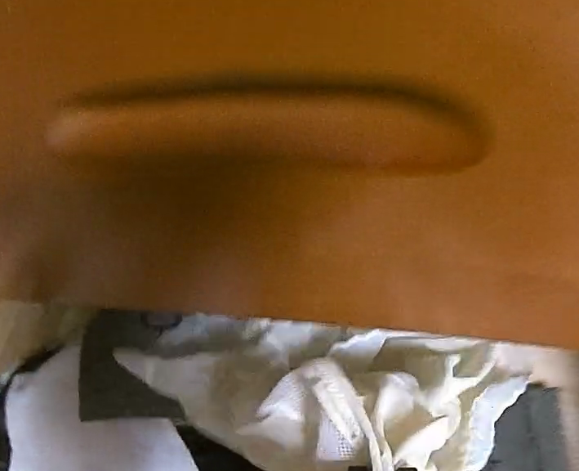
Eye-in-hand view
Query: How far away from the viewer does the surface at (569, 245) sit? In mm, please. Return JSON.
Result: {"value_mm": 103}
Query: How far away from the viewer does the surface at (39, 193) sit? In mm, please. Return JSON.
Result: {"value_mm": 127}
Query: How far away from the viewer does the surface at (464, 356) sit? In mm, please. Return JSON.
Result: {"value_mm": 180}
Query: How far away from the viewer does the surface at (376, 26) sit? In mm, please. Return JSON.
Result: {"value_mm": 78}
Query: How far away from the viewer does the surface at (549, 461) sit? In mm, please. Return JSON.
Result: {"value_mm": 193}
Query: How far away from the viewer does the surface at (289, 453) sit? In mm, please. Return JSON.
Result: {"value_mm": 144}
